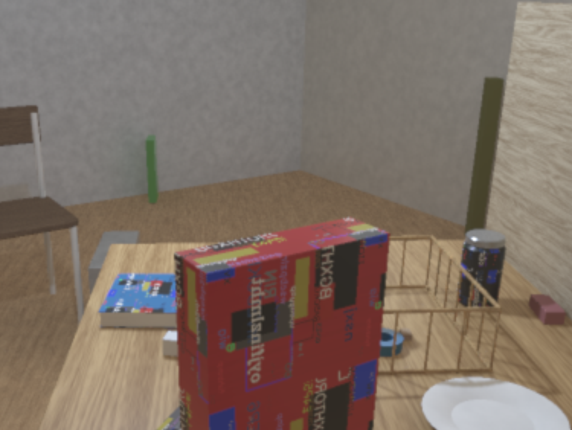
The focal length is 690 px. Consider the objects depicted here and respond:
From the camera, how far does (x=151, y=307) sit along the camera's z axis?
114.7 cm

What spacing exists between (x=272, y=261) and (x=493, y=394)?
1.683 feet

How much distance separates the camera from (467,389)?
963 millimetres

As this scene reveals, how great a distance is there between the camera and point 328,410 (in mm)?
689

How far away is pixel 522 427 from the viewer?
891 millimetres

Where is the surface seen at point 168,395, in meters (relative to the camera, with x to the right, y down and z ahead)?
(-0.163, 0.252, 0.940)

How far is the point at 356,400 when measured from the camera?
708mm

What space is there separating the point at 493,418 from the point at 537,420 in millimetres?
55

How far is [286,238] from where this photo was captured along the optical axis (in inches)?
25.51

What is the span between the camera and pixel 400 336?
43.08 inches

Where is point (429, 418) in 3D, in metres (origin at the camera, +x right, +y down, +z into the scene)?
(0.184, 0.262, 0.883)

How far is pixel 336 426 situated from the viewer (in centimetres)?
70.2

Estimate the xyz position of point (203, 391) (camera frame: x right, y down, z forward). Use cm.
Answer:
(-7.3, 15.6, 60.1)

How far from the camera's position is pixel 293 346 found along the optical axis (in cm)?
63.8

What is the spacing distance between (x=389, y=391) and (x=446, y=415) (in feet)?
0.307
